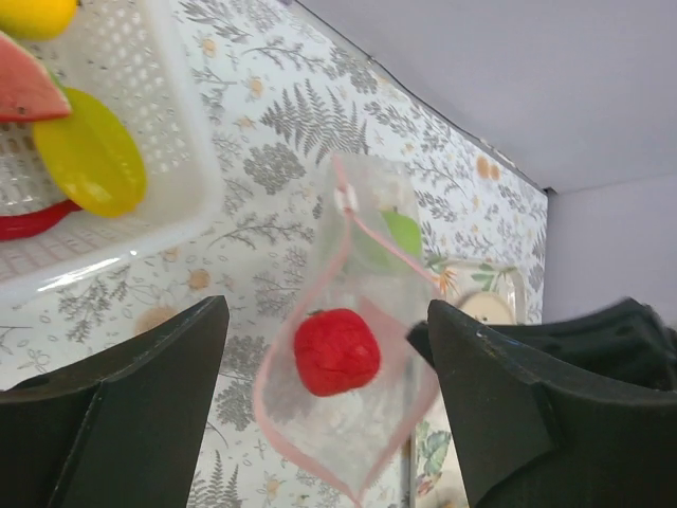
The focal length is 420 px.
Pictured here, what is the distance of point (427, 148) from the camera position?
2.008 ft

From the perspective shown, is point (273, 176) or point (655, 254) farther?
point (655, 254)

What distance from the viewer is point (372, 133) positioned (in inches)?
21.20

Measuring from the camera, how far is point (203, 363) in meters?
0.123

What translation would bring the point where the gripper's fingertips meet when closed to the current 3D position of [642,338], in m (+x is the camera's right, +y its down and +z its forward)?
(0.141, 0.018, 0.034)

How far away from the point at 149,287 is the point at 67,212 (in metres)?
0.087

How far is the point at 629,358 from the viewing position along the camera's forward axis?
0.188 meters

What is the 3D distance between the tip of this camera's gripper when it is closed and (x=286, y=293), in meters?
0.294

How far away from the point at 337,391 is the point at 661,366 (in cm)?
19.2

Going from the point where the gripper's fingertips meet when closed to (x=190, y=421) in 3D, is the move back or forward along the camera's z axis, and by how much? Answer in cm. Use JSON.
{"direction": "back", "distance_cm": 3.6}

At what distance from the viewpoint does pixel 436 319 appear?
0.140m

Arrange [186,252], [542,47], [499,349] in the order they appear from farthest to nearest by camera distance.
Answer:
[542,47], [186,252], [499,349]

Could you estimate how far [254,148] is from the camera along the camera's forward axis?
1.394ft

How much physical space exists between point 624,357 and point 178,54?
0.307 m

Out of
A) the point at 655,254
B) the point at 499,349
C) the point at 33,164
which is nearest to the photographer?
the point at 499,349

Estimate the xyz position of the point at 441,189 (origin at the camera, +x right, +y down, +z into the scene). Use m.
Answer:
(0.168, -0.102, 0.626)

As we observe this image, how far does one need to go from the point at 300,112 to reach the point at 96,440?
1.449ft

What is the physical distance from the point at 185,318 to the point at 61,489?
0.189 ft

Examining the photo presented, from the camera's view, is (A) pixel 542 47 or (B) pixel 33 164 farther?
(A) pixel 542 47

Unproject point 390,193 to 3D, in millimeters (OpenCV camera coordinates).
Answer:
(81, -86, 554)

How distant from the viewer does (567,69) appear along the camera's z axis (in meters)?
0.533

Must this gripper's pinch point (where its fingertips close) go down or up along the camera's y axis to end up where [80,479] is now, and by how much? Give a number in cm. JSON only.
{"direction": "down", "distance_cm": 1.8}

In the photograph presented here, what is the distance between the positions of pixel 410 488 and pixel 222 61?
0.555 m

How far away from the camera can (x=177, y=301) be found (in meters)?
0.366

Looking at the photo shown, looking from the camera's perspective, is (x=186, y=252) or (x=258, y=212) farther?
(x=258, y=212)

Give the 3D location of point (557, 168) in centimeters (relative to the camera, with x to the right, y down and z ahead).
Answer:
(44.3, -17.3, 79.9)

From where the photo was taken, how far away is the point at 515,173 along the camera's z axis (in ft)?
2.565
